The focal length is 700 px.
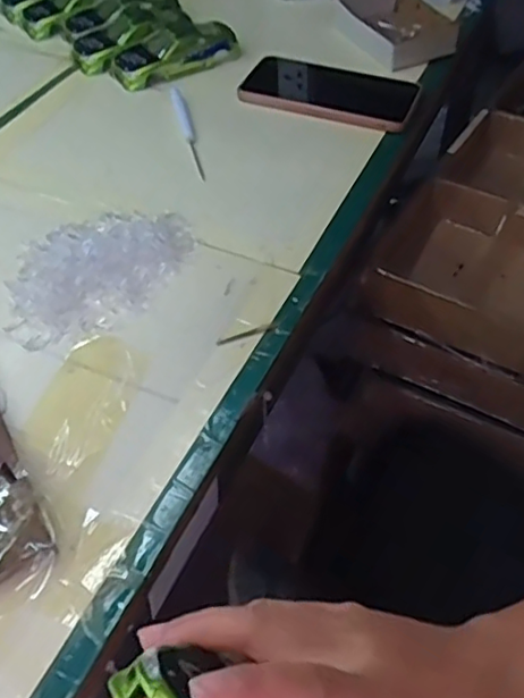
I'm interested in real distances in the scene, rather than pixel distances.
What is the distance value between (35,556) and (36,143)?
0.39 metres

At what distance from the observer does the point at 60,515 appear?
37.2 cm

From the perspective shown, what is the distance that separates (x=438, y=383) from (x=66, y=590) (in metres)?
0.35

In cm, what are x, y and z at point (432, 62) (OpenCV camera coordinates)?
(16.6, -27.9, 67.1)

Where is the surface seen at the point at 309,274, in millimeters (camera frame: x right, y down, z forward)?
(33, -53, 489)

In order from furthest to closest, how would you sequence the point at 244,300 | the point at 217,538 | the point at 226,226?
the point at 217,538
the point at 226,226
the point at 244,300

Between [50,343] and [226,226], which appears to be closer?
[50,343]

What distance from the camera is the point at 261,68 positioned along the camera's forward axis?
2.146 feet

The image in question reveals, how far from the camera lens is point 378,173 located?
0.57m

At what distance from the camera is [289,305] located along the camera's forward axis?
47.2 cm

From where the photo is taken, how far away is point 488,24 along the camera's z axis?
1.18 meters

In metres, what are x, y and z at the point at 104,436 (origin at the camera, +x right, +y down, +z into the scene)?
(-0.091, 0.050, 0.406)

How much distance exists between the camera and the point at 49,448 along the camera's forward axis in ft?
1.31

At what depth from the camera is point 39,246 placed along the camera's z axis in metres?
0.51

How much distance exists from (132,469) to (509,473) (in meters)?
0.34

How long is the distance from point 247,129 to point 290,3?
9.35 inches

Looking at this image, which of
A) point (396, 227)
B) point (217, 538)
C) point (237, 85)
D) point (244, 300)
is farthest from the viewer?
point (217, 538)

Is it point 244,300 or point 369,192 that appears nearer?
point 244,300

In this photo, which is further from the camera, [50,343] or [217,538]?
[217,538]

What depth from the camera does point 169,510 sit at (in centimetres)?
37.5

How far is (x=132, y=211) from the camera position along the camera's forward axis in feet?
1.75

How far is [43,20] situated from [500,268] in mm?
525

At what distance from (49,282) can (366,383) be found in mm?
289
